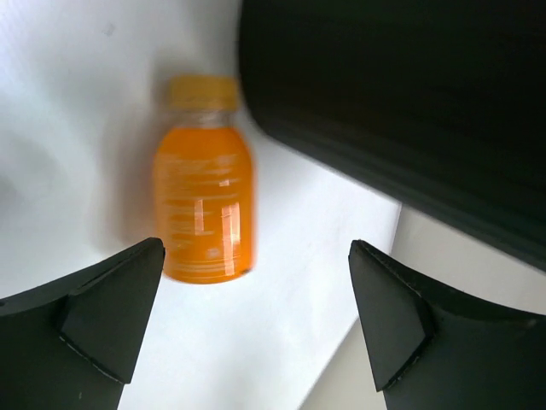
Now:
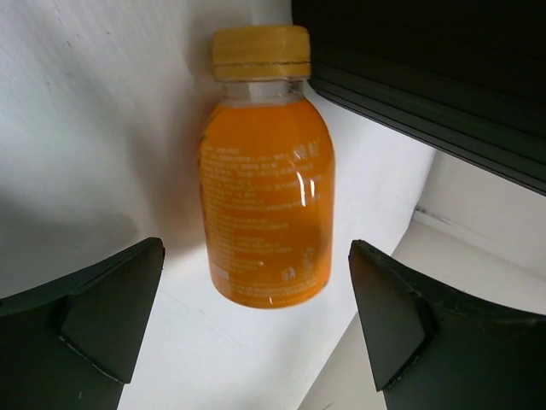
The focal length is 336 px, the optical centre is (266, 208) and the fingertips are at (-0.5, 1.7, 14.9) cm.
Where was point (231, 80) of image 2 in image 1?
[182, 111]
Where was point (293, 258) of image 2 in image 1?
[216, 240]
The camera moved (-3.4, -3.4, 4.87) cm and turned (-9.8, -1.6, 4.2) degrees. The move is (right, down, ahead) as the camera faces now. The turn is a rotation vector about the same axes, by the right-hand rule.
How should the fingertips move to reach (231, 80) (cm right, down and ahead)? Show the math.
In image 1: (182, 111)
Lens distortion: small
Corrected for the turn = (182, 111) rotated by (9.8, 1.6, -4.2) degrees = (177, 53)
Shift in x = 177 - 231 = -54 px
Pixels from centre = 177 - 266 = -89 px
Depth = (focal length * move right - pixels from centre * move ahead) / shift = (336 * (-3.4) - (-89) * 4.87) / (-54) = (-1142.4 - (-433.43)) / (-54) = -708.97 / (-54) = 13.1 cm
Right of the camera = (x - centre x) * depth / focal length = (231 - 266) * 13.1 / 336 = -1.4 cm
Down from the camera = (y - centre y) * depth / focal length = (80 - 208) * 13.1 / 336 = -5.0 cm
From the fingertips = (right, down, depth) - fingertips = (-1.4, -5.0, 13.1) - (-0.5, 1.7, 14.9) = (-0.9, -6.7, -1.8) cm
Between the fingers? no
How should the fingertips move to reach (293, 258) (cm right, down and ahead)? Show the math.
In image 1: (216, 240)
Lens distortion: small
Corrected for the turn = (216, 240) rotated by (9.8, 1.6, -4.2) degrees = (226, 186)
Shift in y = 186 - 258 = -72 px
Pixels from centre = 186 - 208 = -22 px
Depth = (focal length * move down - pixels from centre * move ahead) / shift = (336 * (-3.4) - (-22) * 4.87) / (-72) = (-1142.4 - (-107.14)) / (-72) = -1035.26 / (-72) = 14.4 cm
Right of the camera = (x - centre x) * depth / focal length = (293 - 266) * 14.4 / 336 = 1.2 cm
Down from the camera = (y - centre y) * depth / focal length = (258 - 208) * 14.4 / 336 = 2.1 cm
From the fingertips = (right, down, depth) - fingertips = (1.2, 2.1, 14.4) - (-0.5, 1.7, 14.9) = (1.7, 0.4, -0.5) cm
Between the fingers? yes
